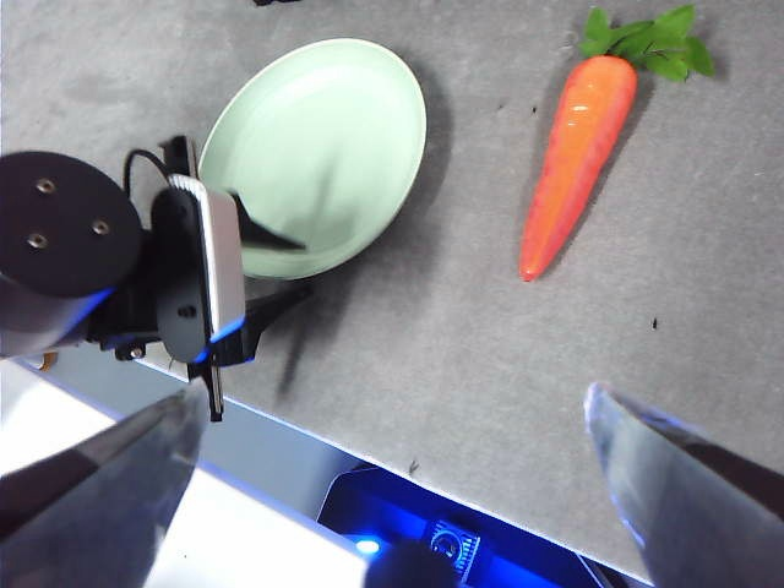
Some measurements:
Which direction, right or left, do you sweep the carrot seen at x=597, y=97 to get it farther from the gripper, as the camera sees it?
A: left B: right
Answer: B
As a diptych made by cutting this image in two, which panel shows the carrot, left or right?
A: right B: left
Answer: A
